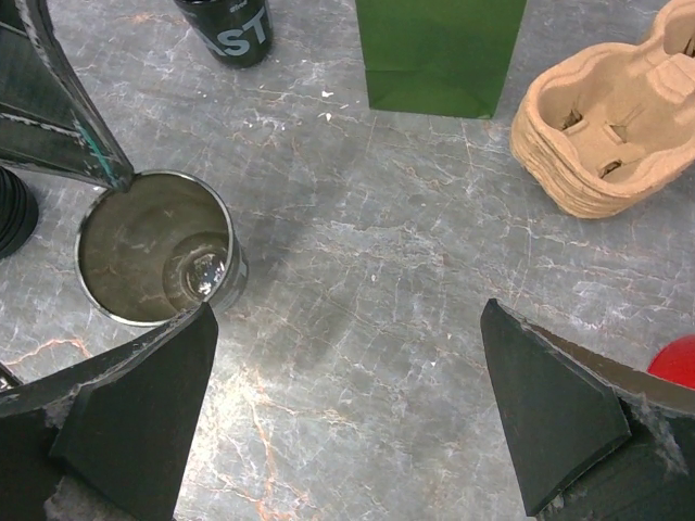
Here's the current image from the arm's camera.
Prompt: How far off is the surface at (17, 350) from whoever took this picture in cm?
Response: 38.6 cm

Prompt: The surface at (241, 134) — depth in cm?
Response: 43.0 cm

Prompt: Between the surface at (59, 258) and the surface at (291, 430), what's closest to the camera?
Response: The surface at (291, 430)

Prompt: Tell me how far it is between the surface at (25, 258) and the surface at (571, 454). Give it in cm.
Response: 46.2 cm

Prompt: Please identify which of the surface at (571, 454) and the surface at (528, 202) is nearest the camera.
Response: The surface at (571, 454)

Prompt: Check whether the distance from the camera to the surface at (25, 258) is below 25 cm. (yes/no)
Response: No

